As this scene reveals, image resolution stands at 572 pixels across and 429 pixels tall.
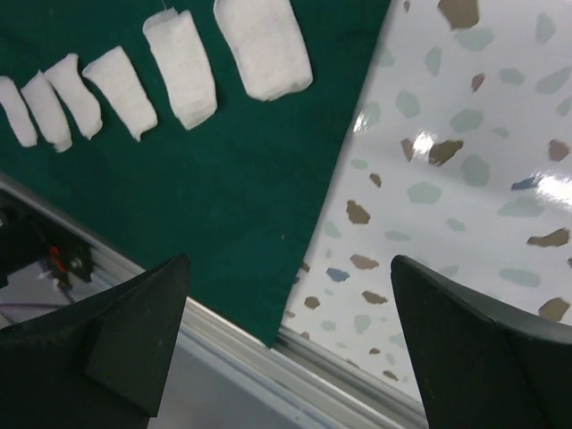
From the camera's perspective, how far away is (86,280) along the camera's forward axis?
1.572 ft

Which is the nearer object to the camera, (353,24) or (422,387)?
(422,387)

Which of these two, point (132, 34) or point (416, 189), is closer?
point (416, 189)

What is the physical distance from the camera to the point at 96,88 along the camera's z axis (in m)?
0.309

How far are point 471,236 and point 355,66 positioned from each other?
0.395 feet

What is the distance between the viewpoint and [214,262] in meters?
0.333

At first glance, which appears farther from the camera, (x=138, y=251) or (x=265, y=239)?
(x=138, y=251)

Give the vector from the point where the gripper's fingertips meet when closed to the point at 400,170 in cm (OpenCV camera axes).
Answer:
(6.7, -4.8, 6.4)

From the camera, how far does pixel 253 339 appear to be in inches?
14.19

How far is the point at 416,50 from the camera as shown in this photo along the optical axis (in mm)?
182

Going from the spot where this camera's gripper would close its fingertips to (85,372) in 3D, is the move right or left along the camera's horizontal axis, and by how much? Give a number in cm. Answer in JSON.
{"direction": "left", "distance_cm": 4.4}

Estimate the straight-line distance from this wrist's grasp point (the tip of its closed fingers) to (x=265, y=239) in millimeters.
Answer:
140

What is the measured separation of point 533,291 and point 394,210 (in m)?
0.093

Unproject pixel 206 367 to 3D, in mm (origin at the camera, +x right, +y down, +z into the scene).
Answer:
(-107, 182, 431)

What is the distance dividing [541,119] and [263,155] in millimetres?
166

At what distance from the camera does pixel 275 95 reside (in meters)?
0.226

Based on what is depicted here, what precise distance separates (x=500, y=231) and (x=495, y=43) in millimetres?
100

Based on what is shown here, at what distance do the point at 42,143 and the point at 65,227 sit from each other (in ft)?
0.381

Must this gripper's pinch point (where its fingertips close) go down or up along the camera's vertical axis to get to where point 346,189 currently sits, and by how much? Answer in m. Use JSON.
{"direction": "up", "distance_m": 0.038}

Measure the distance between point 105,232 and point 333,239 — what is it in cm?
29.5

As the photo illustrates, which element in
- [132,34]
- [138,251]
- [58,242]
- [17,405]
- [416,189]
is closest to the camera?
[17,405]

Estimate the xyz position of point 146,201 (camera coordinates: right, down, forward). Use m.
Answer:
(-0.145, -0.018, 0.347)

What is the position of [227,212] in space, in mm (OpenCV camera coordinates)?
(-55, -7, 296)

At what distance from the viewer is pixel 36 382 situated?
6.1 centimetres

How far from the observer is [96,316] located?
0.267ft

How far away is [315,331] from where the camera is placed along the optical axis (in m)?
0.310

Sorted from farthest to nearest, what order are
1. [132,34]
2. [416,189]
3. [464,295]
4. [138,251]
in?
[138,251] → [132,34] → [416,189] → [464,295]
